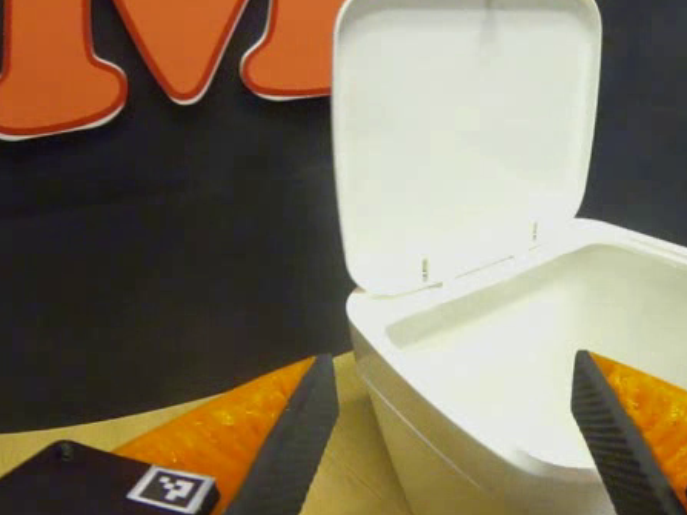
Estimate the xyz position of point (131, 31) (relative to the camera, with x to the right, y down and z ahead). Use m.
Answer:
(-0.169, -0.175, 0.308)

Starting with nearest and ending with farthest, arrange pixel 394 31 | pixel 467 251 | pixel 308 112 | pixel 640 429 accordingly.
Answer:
pixel 640 429
pixel 394 31
pixel 467 251
pixel 308 112

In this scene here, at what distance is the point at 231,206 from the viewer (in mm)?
423

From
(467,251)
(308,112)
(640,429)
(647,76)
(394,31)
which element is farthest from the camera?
(647,76)

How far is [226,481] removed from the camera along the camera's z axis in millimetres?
94

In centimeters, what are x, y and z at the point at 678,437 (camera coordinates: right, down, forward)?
(7.2, 5.3, 8.9)

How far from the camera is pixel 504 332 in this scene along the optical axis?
34.2cm

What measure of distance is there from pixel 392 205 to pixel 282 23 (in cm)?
21.3

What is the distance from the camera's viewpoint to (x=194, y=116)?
371 mm

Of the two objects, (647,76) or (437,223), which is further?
(647,76)

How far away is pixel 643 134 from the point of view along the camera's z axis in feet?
2.088

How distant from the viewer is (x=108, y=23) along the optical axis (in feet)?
0.980

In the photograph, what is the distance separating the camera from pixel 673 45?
22.83 inches

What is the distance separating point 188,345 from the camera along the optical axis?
473 mm

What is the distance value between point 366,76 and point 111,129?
226 mm

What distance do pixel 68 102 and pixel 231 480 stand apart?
0.334m

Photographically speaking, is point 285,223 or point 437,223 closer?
point 437,223

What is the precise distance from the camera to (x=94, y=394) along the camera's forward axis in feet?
1.460

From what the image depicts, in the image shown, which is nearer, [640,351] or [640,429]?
[640,429]

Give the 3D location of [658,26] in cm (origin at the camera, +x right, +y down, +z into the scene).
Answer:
(47.8, -39.0, 56.0)

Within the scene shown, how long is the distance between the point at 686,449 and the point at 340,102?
0.707ft

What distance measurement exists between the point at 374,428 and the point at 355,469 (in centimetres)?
6.9

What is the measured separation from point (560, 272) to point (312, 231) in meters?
0.235
